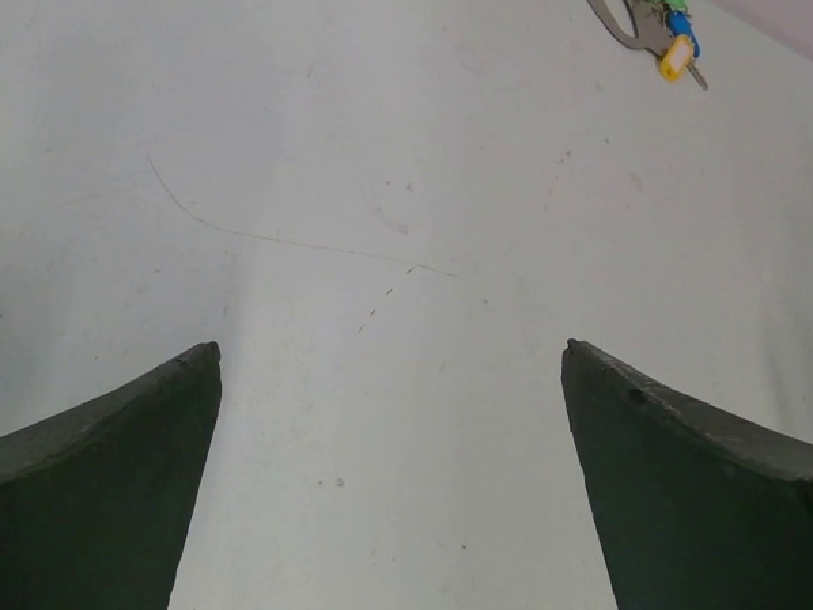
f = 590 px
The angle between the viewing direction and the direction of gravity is 34 deg.
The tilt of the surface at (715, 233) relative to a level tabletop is 0 deg.
